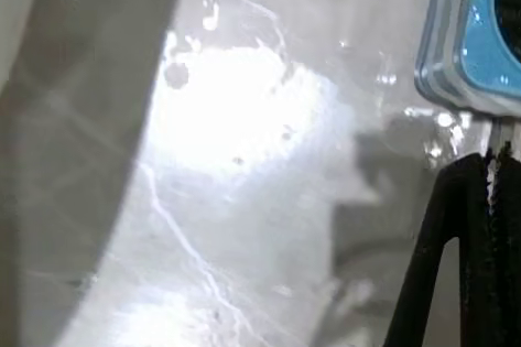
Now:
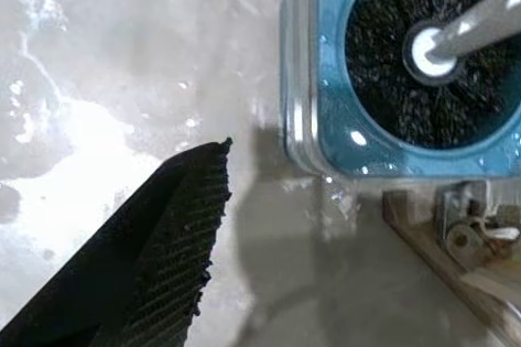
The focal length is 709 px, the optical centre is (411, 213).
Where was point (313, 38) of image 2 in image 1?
out of view
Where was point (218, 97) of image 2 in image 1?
[369, 25]
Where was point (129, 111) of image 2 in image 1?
[295, 22]
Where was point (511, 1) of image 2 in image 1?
out of view
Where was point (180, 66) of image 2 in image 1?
out of view
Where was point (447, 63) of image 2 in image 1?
out of view
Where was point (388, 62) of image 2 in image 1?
out of view
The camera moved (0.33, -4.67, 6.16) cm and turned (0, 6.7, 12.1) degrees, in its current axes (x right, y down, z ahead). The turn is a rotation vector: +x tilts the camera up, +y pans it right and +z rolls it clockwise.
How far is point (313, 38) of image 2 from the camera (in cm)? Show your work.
Same point in image 1: out of view, so can't triangulate
Depth ≈ 27.6 cm
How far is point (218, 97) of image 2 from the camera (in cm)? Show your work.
Same point in image 1: (369, 25)
Lens distortion: small
Corrected for the turn = (369, 25) rotated by (0, -6.7, -12.1) degrees = (246, 44)
Shift in y = 44 − 97 = -53 px
Pixels from centre = 44 − 213 = -169 px
Depth = (focal length × move down − pixels from centre × move ahead) ÷ shift = (709 × (-4.67) − (-169) × 6.16) ÷ (-53) = (-3311.03 − (-1041.04)) ÷ (-53) = -2269.99 ÷ (-53) = 42.8 cm
